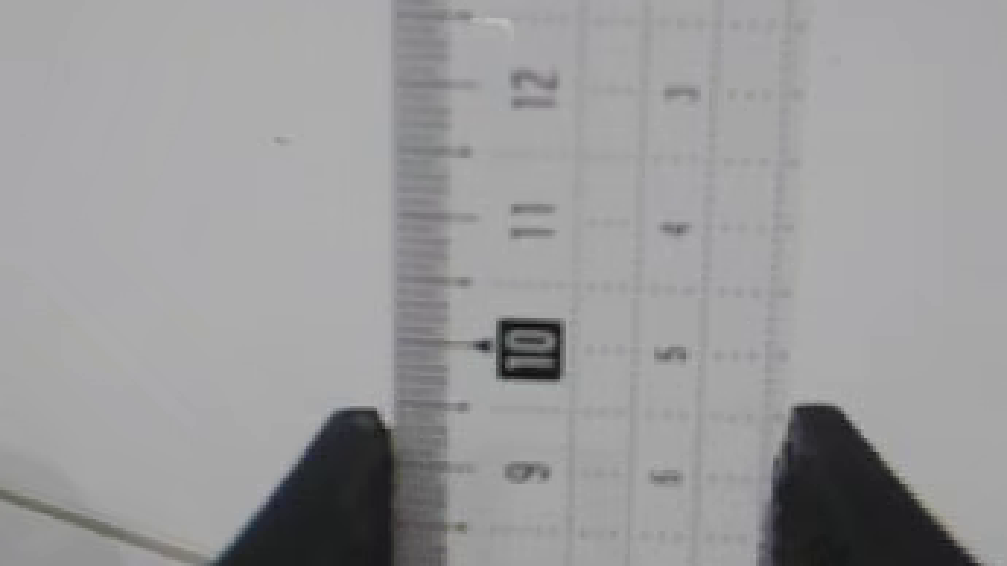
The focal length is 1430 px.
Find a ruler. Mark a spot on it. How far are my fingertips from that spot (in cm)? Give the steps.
Where the fingertips would meet: pixel (575, 450), depth ≈ 12.1 cm
Ruler: pixel (599, 88), depth ≈ 10.9 cm
Ahead = object depth - fingertip depth = 10.9 - 12.1 = -1.2 cm
Right of the fingertips ≈ 0.2 cm
Down from the fingertips ≈ -3.0 cm
Straight-line distance = √(ahead² + right² + down²) = √((-1.2)² + 0.2² + (-3.0)²) = 3.2 cm
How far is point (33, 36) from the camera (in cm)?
53.2
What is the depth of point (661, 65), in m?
0.109
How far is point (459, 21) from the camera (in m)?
0.108
